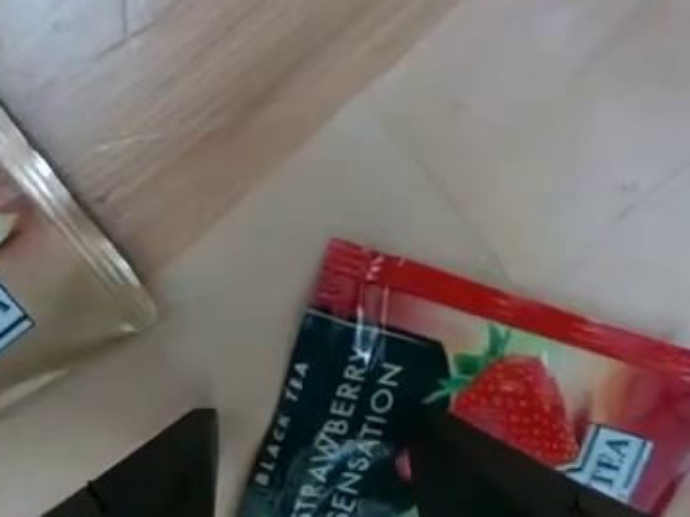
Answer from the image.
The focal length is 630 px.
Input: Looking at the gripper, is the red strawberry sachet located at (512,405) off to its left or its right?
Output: Right
